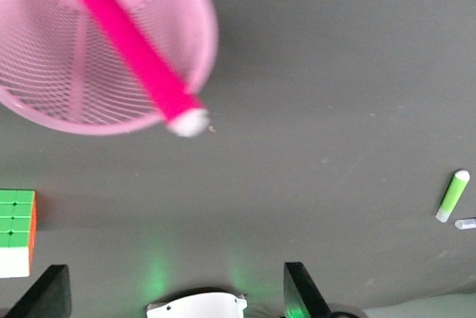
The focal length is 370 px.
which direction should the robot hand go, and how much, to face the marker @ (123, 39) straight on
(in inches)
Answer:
0.7 left and 4.1 up
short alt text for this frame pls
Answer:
Wrist view of a cluttered grey surface
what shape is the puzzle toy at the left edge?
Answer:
It's a cube, with its faces split into smaller squares.
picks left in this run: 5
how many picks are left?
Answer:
5 picks
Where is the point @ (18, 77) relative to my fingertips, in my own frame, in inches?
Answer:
2.6 left, 3.6 up and 0.1 back
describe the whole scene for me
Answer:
A grey surface seen from above, with a pink mesh basket at the top left and a bright pink stick with a white end across it. A puzzle cube sits at the left edge, and a green and white pen-like item lies on the right next to a pale one that's cut off. Black and white gripper parts show along the bottom.
